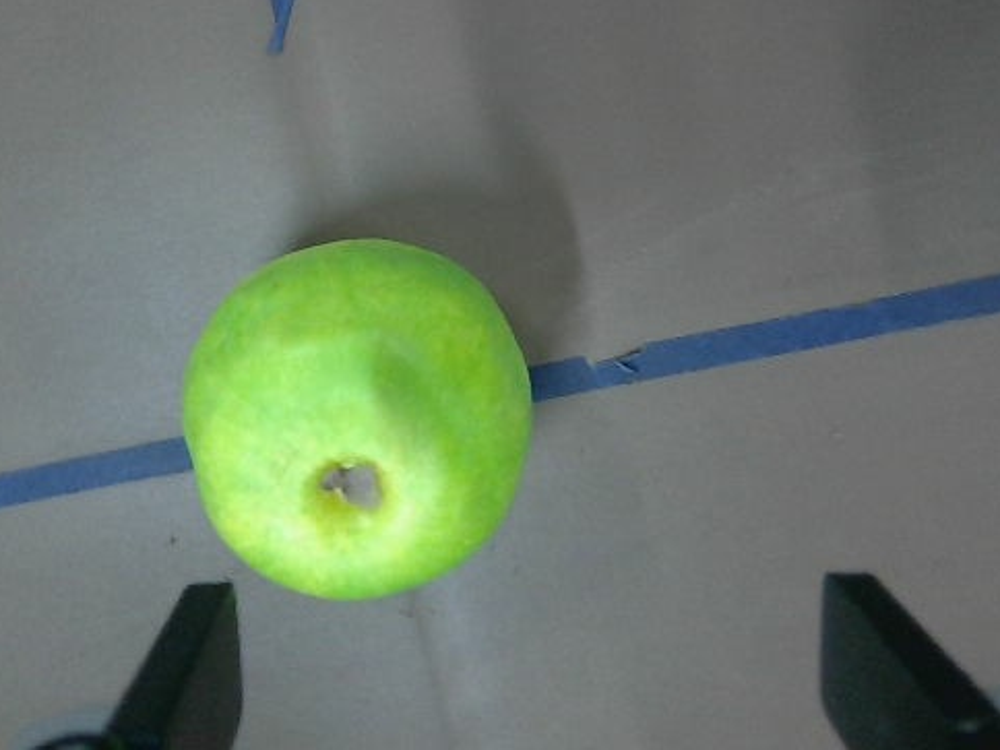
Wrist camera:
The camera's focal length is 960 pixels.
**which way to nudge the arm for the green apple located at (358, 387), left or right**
left

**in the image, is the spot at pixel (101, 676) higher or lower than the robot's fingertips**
lower

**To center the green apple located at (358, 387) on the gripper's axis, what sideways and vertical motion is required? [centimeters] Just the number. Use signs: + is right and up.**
[-3.1, 2.7]

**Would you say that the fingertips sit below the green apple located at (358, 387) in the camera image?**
yes

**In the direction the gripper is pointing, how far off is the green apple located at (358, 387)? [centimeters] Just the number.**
3.6

